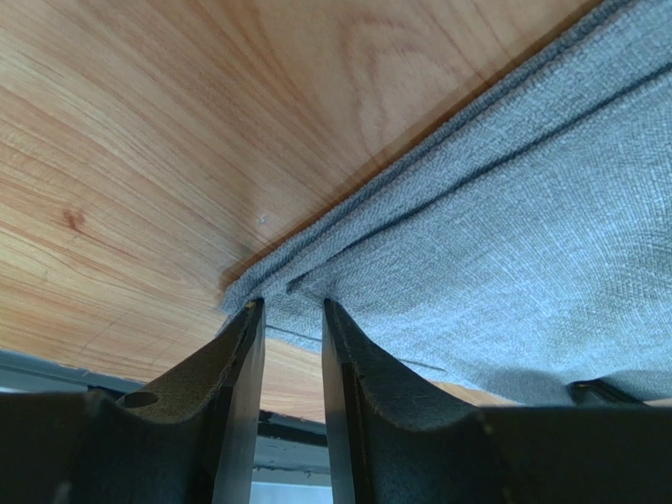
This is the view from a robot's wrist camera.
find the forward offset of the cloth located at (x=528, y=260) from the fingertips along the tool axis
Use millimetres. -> Along the tool axis, the cloth located at (x=528, y=260) sits beyond the tool tip by 11 mm.
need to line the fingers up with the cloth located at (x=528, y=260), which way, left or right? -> In the photo, the cloth located at (x=528, y=260) is found to the right of the gripper.
